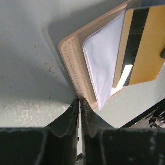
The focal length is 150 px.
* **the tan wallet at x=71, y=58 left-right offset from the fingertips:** 0.5 cm left.
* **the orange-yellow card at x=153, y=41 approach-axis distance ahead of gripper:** 3.1 cm.
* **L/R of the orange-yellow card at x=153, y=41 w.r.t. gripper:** Right.
